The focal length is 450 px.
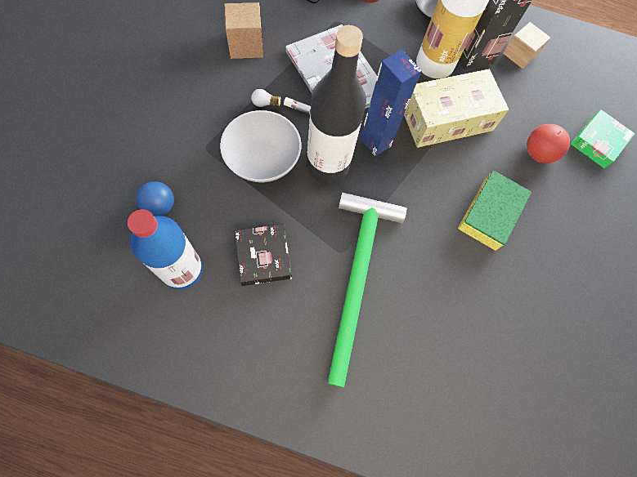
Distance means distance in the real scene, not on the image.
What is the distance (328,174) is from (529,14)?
23.09 inches

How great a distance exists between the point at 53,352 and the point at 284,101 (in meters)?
0.552

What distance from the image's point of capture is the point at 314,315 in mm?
704

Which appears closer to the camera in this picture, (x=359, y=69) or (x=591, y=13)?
(x=359, y=69)

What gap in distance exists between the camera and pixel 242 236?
2.335ft

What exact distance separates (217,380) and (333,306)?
20.6 cm

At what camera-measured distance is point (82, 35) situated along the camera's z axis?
0.851 meters

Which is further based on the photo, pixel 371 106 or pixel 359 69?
pixel 359 69

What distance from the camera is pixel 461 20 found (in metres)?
0.734

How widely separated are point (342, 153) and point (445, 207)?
0.219 metres

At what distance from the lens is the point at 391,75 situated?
0.624 meters

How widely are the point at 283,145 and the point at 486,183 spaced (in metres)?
0.353

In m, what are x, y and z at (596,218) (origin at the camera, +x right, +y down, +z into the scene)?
(0.488, -0.035, 0.791)

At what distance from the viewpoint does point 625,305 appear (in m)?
0.742

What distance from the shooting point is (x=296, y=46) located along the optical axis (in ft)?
2.812

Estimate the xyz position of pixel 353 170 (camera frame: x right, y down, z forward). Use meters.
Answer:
(0.062, -0.120, 0.792)

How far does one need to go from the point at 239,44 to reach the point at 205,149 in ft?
0.685

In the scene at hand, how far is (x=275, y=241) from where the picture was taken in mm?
712

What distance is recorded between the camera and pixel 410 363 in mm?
689

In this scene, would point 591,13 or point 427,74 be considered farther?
point 591,13

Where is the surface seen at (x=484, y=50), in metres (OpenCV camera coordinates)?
(0.308, -0.350, 0.835)

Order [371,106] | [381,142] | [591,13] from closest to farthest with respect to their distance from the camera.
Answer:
1. [371,106]
2. [381,142]
3. [591,13]

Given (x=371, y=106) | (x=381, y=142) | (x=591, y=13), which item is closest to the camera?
(x=371, y=106)
